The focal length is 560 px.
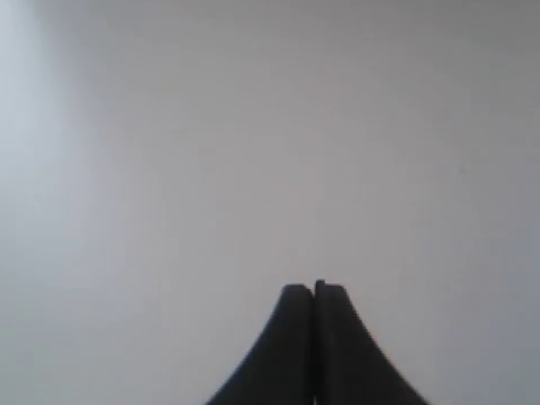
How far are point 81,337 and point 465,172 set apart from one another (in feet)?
0.871

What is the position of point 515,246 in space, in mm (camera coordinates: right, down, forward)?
(154, 28, 346)

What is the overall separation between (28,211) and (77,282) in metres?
0.067

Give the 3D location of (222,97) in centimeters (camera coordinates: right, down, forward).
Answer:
(-3.7, -8.2, 43.4)

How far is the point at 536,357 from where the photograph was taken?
11.95 inches

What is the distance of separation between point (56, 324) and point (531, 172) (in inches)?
12.55

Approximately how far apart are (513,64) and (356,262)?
0.792 ft

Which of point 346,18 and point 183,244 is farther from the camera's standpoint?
point 346,18

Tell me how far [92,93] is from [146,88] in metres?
0.040

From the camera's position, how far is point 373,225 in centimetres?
35.9

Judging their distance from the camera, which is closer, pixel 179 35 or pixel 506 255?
pixel 506 255

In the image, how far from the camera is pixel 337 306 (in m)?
0.105

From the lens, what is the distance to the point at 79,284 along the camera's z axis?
1.110 ft

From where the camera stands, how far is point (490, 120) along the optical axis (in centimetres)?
41.6

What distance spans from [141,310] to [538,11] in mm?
433

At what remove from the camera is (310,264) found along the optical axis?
1.123 ft

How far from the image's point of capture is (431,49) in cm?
46.7

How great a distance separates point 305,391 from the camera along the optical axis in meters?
0.083

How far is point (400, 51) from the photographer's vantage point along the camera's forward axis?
0.466 metres

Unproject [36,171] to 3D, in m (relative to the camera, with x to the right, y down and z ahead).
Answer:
(-0.157, -0.022, 0.391)

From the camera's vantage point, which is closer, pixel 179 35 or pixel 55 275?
pixel 55 275
